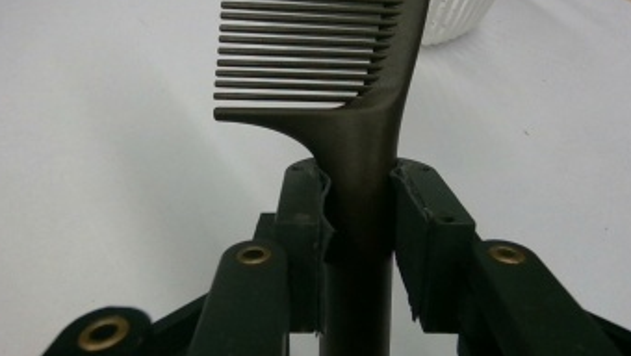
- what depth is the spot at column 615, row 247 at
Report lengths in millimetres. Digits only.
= 199
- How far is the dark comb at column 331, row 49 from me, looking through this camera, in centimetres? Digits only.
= 9.4
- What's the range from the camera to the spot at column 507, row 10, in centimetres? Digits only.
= 27.6
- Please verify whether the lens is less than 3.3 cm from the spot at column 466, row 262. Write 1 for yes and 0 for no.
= 0
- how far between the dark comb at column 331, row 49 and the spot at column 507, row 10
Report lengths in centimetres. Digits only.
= 24.0
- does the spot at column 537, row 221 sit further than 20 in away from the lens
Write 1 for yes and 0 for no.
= 0
